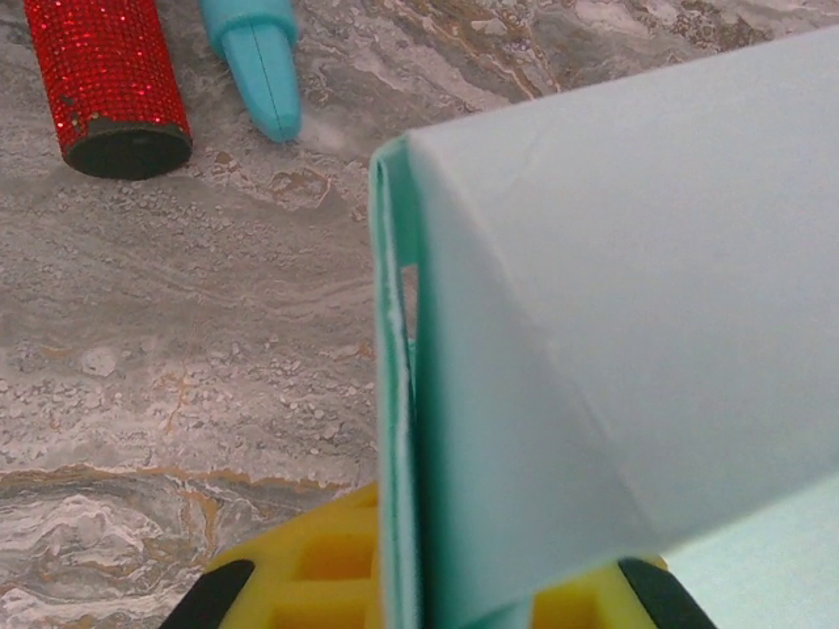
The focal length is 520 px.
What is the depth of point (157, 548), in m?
0.172
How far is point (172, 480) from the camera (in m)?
0.176
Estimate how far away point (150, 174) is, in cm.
18.4
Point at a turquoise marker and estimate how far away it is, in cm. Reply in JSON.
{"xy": [252, 33], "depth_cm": 17.7}
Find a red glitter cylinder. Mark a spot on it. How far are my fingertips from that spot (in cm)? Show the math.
Where the fingertips would meet: pixel (433, 508), depth ≈ 9.3 cm
Red glitter cylinder: pixel (102, 53), depth ≈ 15.5 cm
Forward = object depth - fingertip depth = 15.5 - 9.3 = 6.2 cm
Right of the fingertips ≈ -10.0 cm
Down from the fingertips ≈ -11.5 cm
Straight-line distance = sqrt(forward^2 + right^2 + down^2) = sqrt(6.2^2 + (-10.0)^2 + (-11.5)^2) = 16.5 cm
